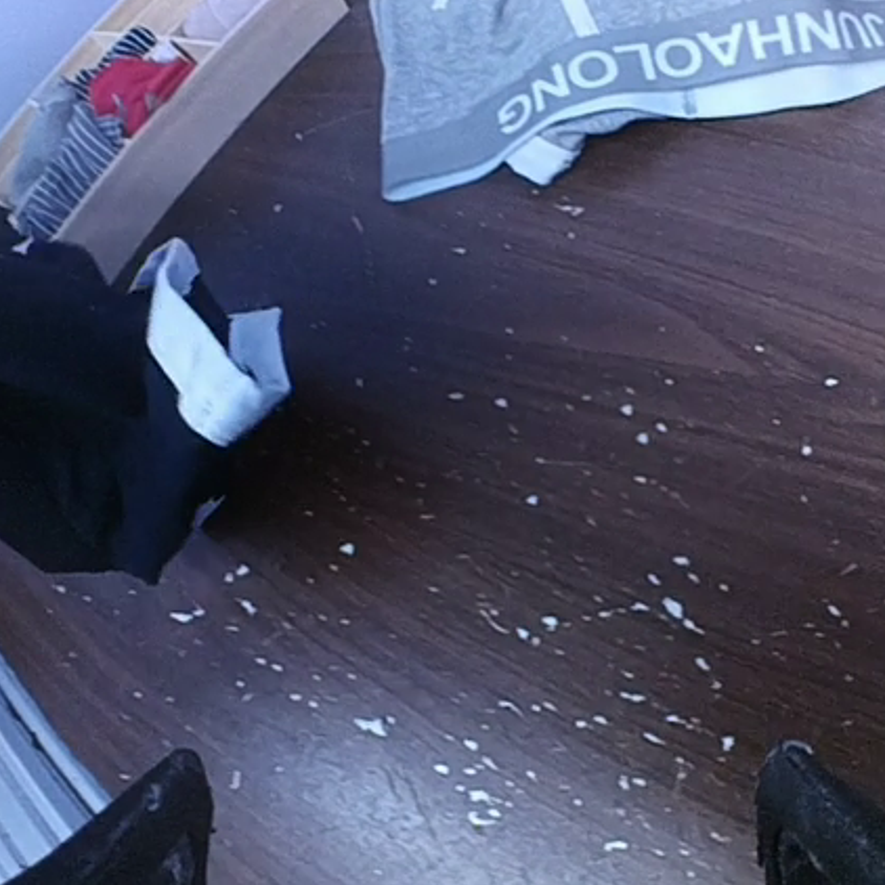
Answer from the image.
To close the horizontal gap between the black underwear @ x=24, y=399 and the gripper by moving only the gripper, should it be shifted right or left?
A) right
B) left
B
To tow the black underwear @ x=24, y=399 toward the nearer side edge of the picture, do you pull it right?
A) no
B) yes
A
